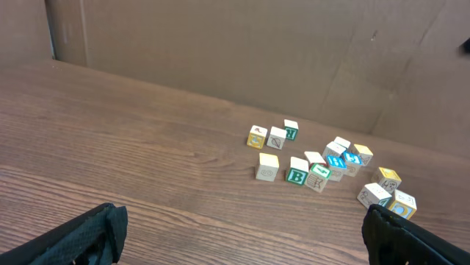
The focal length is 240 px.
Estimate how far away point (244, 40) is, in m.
0.572
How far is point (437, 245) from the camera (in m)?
0.061
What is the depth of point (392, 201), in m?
0.361
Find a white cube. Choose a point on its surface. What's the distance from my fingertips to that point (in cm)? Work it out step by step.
Where the fingertips would meet: pixel (233, 217), depth ≈ 9.5 cm
White cube: pixel (374, 195), depth ≈ 36.0 cm
Ahead = object depth - fingertip depth = 36.0 - 9.5 = 26.5 cm
Right of the fingertips ≈ 21.2 cm
Down from the fingertips ≈ 6.0 cm
Total distance = √(ahead² + right² + down²) = √(26.5² + 21.2² + 6.0²) = 34.5 cm
